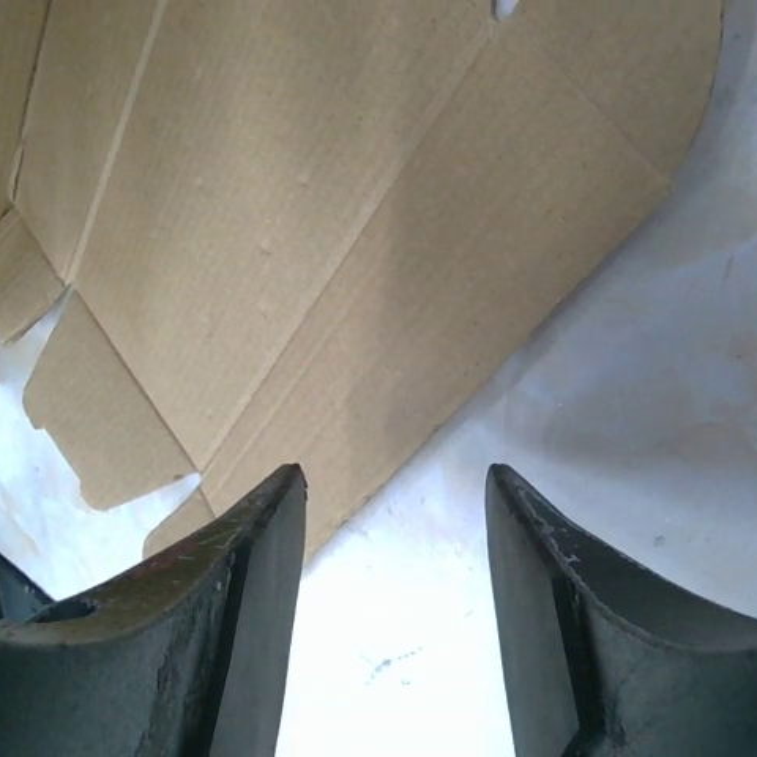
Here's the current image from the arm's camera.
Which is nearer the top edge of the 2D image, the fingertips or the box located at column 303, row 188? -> the box located at column 303, row 188
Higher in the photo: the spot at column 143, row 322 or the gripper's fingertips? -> the spot at column 143, row 322
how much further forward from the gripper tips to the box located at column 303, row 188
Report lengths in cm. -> 7.2
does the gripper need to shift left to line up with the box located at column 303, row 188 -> yes
